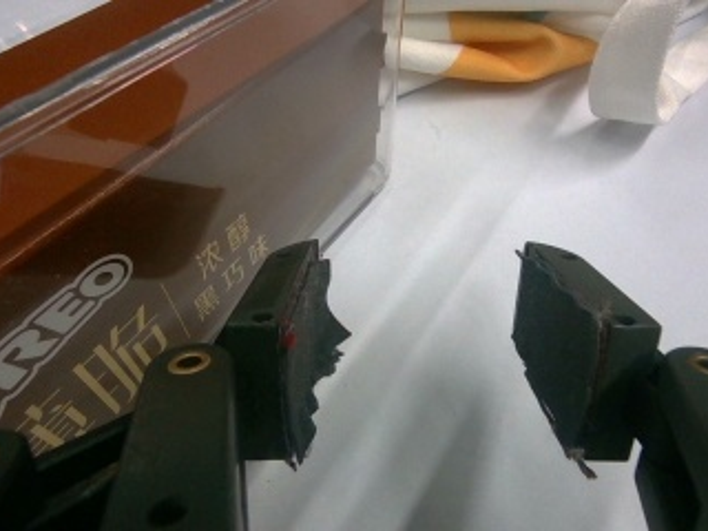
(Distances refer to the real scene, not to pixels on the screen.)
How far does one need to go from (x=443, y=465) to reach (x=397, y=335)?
35 millimetres

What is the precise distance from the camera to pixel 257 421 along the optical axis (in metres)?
0.068

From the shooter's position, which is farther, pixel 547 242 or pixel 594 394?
pixel 547 242

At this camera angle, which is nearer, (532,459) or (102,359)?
(102,359)

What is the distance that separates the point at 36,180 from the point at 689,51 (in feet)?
0.810

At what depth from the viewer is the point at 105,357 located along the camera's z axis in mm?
88

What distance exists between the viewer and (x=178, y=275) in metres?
0.095

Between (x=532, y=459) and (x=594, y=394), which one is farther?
(x=532, y=459)

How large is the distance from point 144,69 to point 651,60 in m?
0.145

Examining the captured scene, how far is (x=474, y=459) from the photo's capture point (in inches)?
4.31

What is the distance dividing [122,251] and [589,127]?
0.564 ft

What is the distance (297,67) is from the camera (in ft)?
0.326

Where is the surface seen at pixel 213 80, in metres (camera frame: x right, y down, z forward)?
(-0.024, -0.031, 0.083)

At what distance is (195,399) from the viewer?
0.057 meters

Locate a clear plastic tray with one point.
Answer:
[377, 122]

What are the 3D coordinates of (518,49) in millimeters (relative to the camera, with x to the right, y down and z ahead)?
(63, -82, 179)

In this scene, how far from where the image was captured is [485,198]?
6.28 inches

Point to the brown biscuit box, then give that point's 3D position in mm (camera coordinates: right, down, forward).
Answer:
(74, 233), at (-41, -5, 73)

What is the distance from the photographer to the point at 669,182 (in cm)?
16.4
